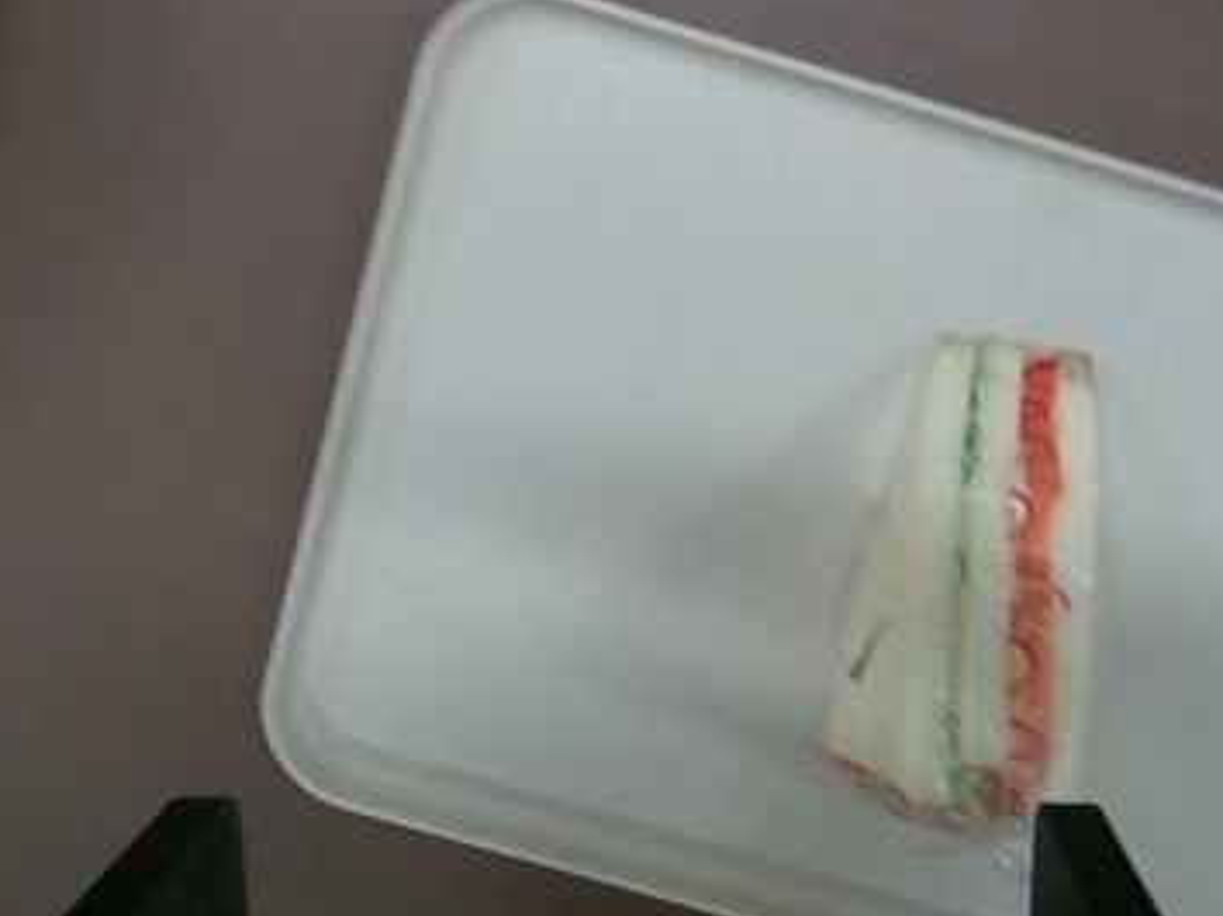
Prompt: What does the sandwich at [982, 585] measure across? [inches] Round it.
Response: 3

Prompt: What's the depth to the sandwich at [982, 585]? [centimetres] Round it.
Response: 37

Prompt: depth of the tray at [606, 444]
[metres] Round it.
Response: 0.42

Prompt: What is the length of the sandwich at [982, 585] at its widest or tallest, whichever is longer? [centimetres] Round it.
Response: 14

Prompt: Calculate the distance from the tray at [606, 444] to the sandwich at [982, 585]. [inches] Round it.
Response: 5

